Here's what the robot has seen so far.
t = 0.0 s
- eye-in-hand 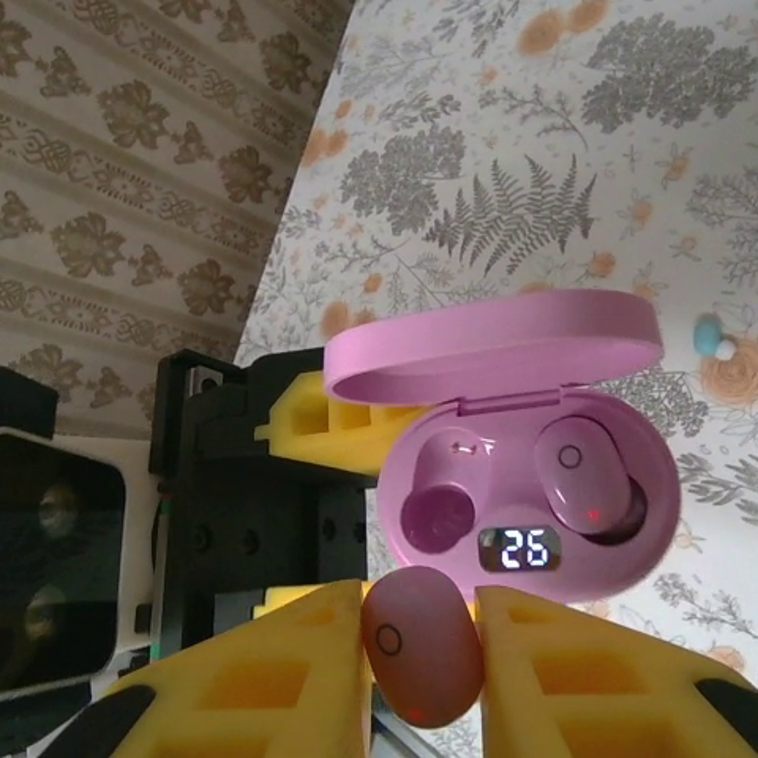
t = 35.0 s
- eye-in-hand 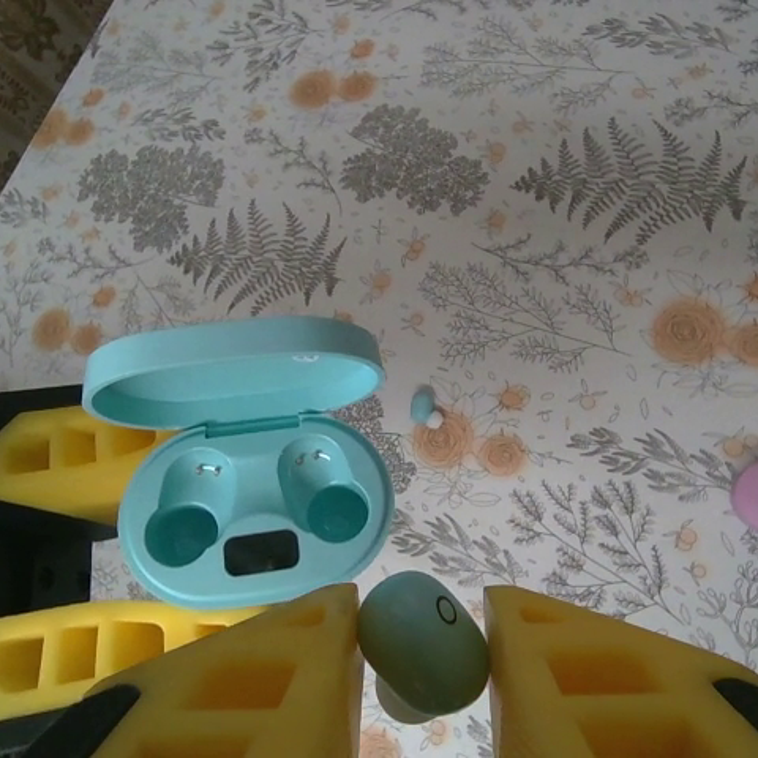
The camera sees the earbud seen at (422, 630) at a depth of 8.3cm.
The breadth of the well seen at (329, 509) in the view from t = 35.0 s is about 1.3cm.
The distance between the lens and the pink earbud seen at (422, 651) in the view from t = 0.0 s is 7.4cm.
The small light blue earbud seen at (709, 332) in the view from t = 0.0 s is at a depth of 37.2cm.
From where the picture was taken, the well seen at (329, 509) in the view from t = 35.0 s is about 14.0cm away.
